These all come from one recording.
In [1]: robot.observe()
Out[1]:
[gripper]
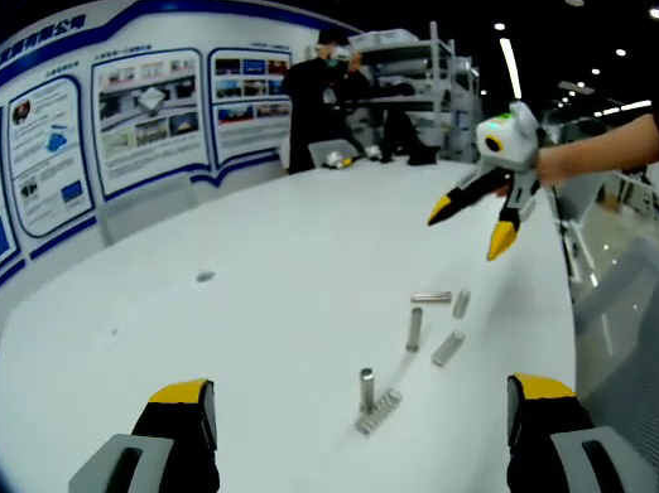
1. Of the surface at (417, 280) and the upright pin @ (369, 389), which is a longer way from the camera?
Of the surface at (417, 280) and the upright pin @ (369, 389), the more remote from the camera is the surface at (417, 280).
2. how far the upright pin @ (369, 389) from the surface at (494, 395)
The estimated distance from the surface at (494, 395) to the upright pin @ (369, 389) is 13.8 cm.
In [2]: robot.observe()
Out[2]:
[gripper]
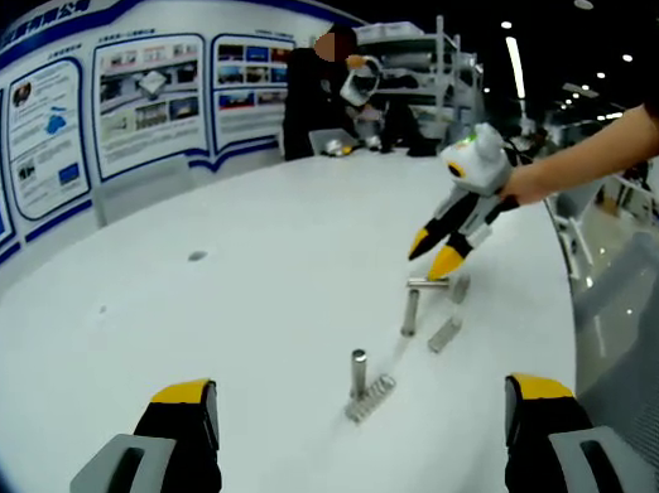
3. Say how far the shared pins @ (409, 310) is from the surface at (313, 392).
The vector from the shared pins @ (409, 310) to the surface at (313, 392) has a length of 12.6 cm.
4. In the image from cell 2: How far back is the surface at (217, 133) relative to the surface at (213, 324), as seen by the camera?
From the camera, the surface at (217, 133) is more distant than the surface at (213, 324) by 174.2 cm.
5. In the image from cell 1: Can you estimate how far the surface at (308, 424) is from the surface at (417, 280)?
A straight line from the surface at (417, 280) to the surface at (308, 424) would be 28.0 cm long.
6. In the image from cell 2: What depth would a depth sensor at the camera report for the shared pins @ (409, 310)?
By my estimate, the shared pins @ (409, 310) are 25.9 cm from the camera.
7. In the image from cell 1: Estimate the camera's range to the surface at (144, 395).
The depth at the surface at (144, 395) is 23.2 cm.
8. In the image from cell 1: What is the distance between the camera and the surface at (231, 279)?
From the lens, the surface at (231, 279) is about 46.3 cm away.
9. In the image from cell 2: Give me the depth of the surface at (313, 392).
In camera coordinates, the surface at (313, 392) has a depth of 22.0 cm.
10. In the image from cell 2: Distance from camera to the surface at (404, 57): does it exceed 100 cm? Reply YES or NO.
YES
